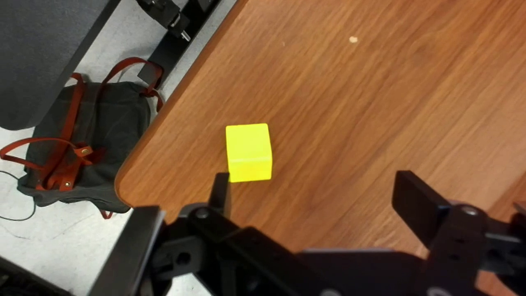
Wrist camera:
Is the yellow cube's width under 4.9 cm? yes
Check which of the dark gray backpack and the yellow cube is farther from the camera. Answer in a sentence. Ranking the dark gray backpack and the yellow cube by depth, the farther comes out as the dark gray backpack.
